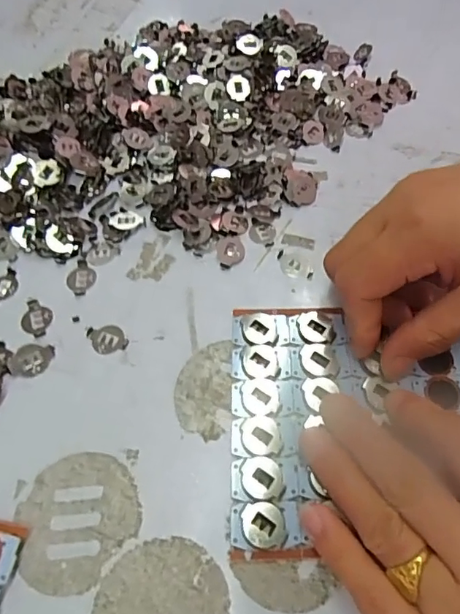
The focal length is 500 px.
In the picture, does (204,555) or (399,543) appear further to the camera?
(204,555)

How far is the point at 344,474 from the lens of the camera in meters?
0.220

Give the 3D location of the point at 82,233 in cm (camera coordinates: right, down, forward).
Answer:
(-8.8, -4.7, 31.0)

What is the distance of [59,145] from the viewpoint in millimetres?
330

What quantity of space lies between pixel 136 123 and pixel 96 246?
0.319ft

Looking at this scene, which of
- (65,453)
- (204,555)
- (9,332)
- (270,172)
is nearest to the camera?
(204,555)

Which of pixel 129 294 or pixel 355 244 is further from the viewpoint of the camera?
pixel 129 294

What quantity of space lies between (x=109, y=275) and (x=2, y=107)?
0.512 ft

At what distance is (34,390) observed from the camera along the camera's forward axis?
268 millimetres

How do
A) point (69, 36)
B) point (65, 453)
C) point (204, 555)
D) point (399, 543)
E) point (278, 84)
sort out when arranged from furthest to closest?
point (69, 36) → point (278, 84) → point (65, 453) → point (204, 555) → point (399, 543)

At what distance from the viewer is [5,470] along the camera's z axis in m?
0.252

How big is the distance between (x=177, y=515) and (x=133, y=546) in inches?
0.82

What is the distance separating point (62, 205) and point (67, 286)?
2.26 inches

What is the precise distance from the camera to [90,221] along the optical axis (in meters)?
0.315

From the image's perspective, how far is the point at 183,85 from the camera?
0.352 meters

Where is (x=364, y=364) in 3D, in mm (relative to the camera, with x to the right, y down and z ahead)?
(69, 27, 256)

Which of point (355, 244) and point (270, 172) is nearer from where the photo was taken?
point (355, 244)

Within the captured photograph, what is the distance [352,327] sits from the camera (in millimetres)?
264

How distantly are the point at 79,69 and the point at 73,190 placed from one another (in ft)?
0.333

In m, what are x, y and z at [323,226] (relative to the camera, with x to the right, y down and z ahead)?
(0.058, -0.052, 0.304)

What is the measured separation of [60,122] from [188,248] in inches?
5.02

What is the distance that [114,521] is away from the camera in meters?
0.237

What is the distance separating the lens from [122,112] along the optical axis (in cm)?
34.0
